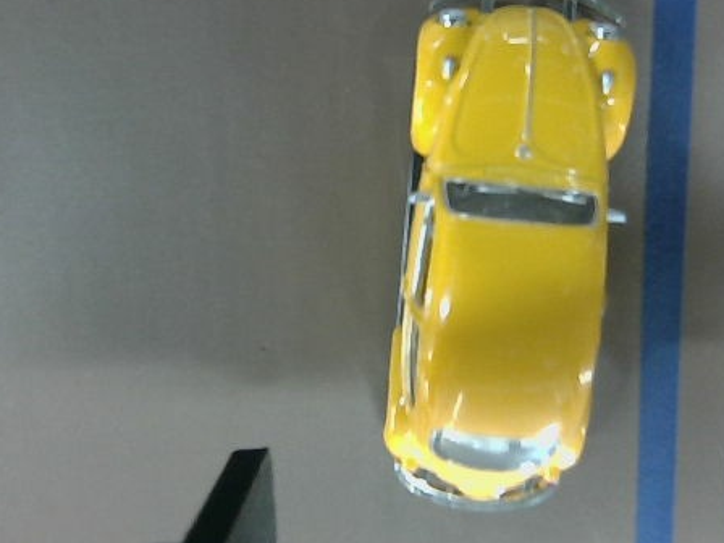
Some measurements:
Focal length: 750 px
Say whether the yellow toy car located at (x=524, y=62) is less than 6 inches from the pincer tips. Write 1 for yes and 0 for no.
1

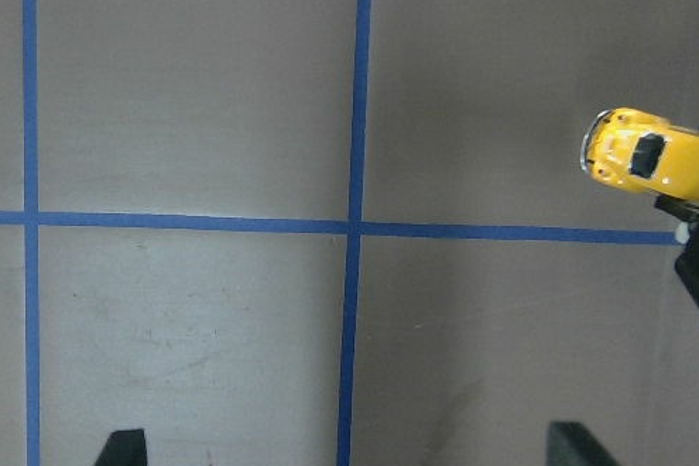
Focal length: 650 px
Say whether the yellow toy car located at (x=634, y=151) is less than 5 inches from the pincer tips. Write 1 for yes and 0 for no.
0

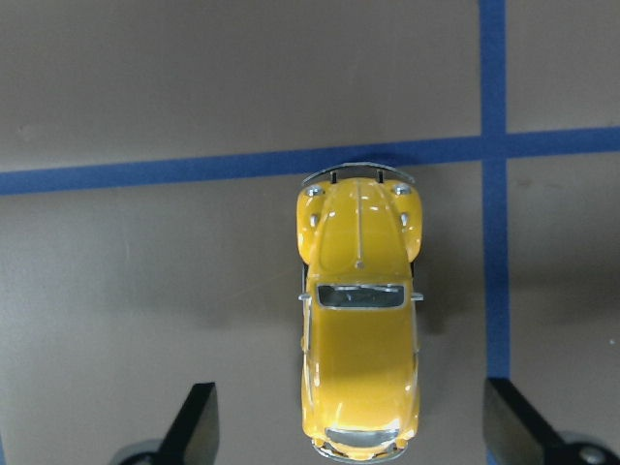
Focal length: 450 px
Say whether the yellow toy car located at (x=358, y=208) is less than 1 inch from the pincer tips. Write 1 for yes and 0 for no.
0

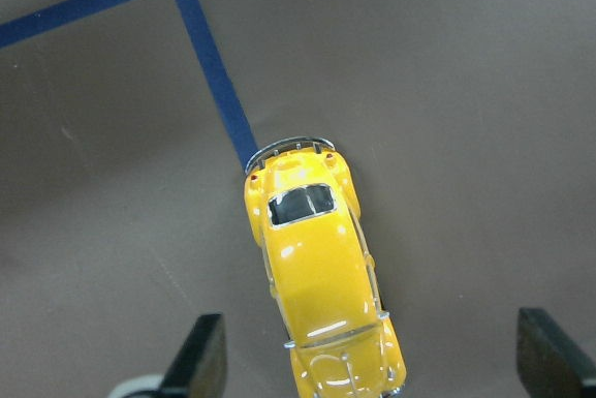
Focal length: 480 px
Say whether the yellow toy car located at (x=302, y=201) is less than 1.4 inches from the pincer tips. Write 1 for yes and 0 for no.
0

